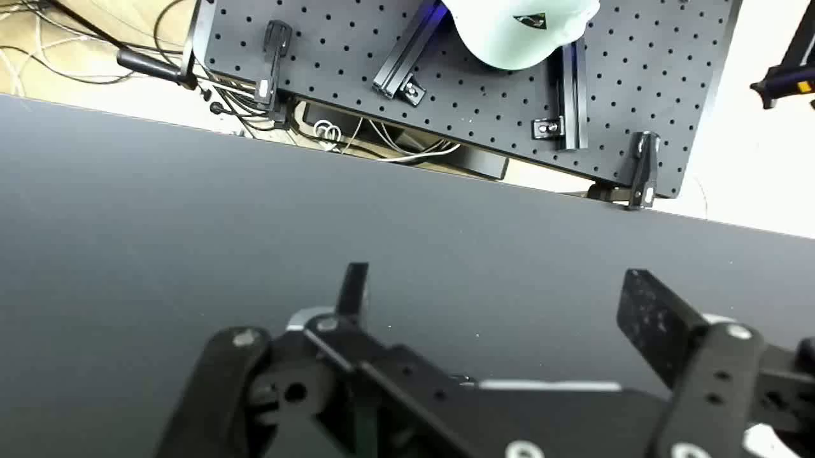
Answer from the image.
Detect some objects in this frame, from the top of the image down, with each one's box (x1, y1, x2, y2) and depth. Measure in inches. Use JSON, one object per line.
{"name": "black perforated metal board", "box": [195, 0, 741, 197], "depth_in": 24.6}
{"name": "black clamp", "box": [373, 0, 448, 107], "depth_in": 22.4}
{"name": "black clamp", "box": [254, 20, 292, 123], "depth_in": 21.6}
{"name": "white cable", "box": [313, 120, 342, 151], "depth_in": 50.1}
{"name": "black clamp", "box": [585, 131, 662, 210], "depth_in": 24.4}

